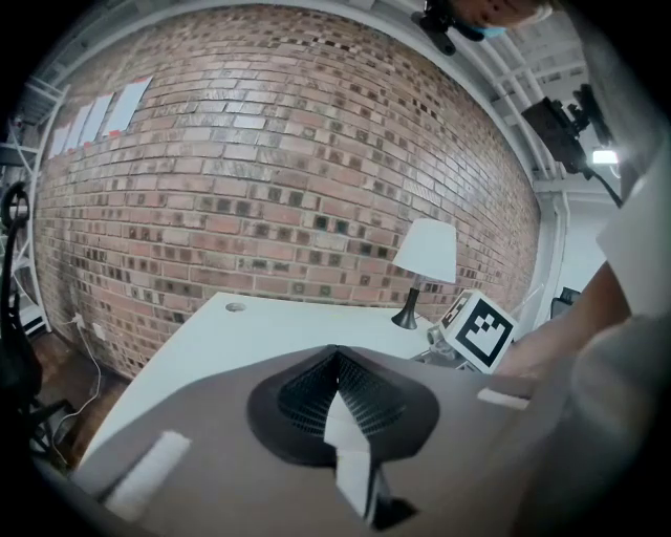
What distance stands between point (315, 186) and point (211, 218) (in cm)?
36.0

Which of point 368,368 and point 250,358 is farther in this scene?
point 250,358

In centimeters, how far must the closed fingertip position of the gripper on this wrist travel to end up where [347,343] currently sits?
29.1

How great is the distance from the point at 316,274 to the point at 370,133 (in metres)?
0.588

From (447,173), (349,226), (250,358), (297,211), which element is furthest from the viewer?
(447,173)

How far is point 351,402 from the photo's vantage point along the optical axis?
0.278ft

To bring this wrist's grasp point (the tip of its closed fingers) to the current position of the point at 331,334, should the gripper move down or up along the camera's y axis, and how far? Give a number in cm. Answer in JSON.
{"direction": "down", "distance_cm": 12.3}

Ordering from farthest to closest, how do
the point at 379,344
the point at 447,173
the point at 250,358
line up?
the point at 447,173, the point at 379,344, the point at 250,358

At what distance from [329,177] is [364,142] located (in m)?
0.211

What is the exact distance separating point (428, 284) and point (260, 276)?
760mm

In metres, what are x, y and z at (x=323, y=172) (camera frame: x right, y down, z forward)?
(-0.037, -0.326, 0.490)

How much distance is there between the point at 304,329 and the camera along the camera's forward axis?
39.1 cm

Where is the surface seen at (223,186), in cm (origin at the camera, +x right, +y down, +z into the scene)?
(-35.5, -26.3, 41.3)

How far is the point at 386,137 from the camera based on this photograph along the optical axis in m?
0.516

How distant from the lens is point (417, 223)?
45.4 centimetres

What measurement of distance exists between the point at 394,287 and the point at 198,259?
0.771m

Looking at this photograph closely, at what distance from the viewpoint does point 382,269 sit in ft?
2.072

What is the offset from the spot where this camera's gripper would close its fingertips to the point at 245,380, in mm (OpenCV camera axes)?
(-47, -4, -55)

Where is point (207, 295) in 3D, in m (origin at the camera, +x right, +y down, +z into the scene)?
(-0.451, 0.098, 0.466)

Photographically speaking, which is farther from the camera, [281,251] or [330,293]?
[330,293]

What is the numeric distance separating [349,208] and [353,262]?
0.201 metres

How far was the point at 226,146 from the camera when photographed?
1.254 feet

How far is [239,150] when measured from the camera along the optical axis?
1.308 feet

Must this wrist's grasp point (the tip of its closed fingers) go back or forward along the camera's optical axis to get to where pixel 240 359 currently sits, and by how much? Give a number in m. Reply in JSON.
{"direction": "forward", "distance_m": 0.131}

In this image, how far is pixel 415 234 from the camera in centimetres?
44.9

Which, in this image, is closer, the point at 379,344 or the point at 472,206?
the point at 379,344

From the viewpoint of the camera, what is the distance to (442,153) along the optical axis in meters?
0.603
